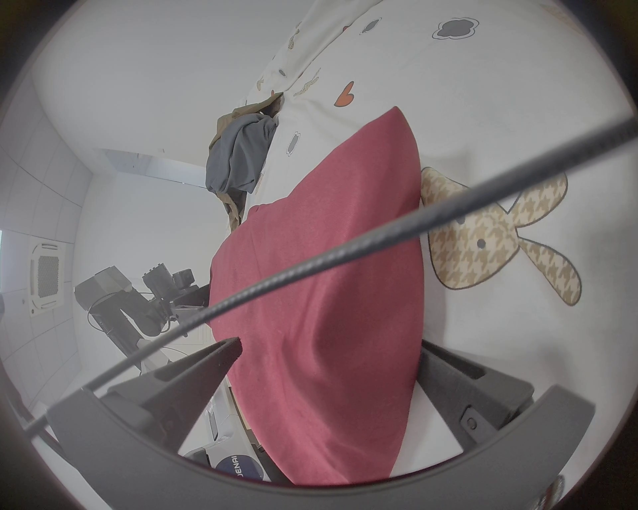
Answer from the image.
Operator: What's the z-distance of the surface at (442, 349) from the camera? No need to be exact.
Robot: It's 2 inches away.
Operator: Could you estimate how much farther the surface at (171, 219) is from the camera than the surface at (344, 177)? No need to be exact.
Robot: The surface at (171, 219) is farther by 88 inches.
Operator: What's the distance from my viewpoint to the surface at (412, 295)? No need to be exact.
Robot: It's 3 inches away.
Operator: How far is the surface at (320, 136) from where the picture was taken? No need to be exact.
Robot: That's 7 inches.
Operator: Where along the depth axis is the surface at (290, 180), counting from the camera? No need to be exact.
Robot: 9 inches.
Operator: If I drew a straight line from the surface at (344, 177) to the surface at (171, 219), how long would it be? No need to be exact.
Robot: 132 inches or so.
Operator: If you measured straight from the surface at (466, 240) to the surface at (320, 136) with a ruler, what would you get? No need to be exact.
Robot: The distance is about 8 inches.
